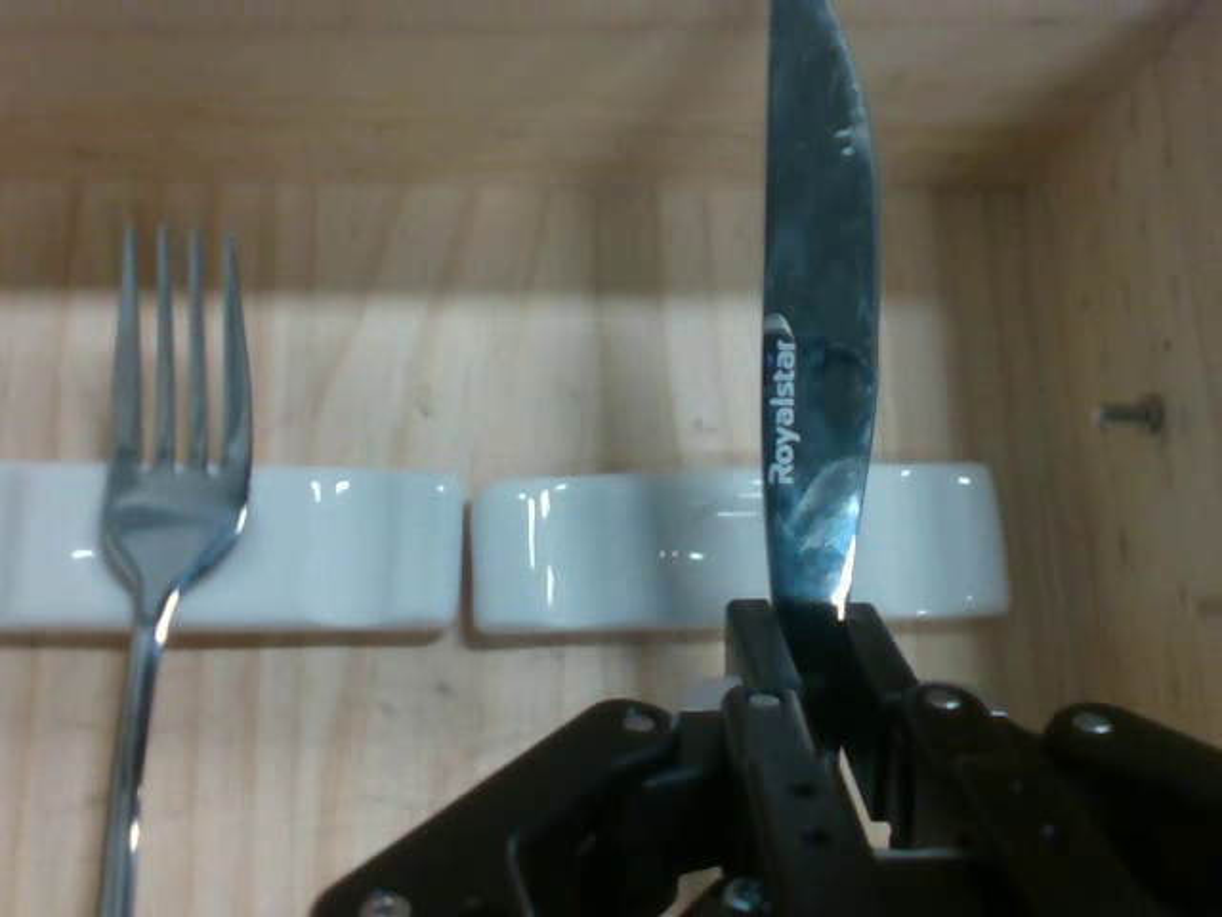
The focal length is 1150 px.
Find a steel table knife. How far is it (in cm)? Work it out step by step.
Pixel: (821, 365)
Opposite edges: (764, 306), (878, 308)
Size in the image = sqrt((878 - 764)^2 + (308 - 306)^2) = 114 px
True size: about 1.7 cm
Depth = focal length * true size / size in the image = 1150 * 1.7 / 114 = 17.1 cm
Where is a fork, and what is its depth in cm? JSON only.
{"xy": [174, 497], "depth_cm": 23.3}
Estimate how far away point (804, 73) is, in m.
0.170
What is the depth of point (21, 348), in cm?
25.3
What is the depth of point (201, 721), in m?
0.237
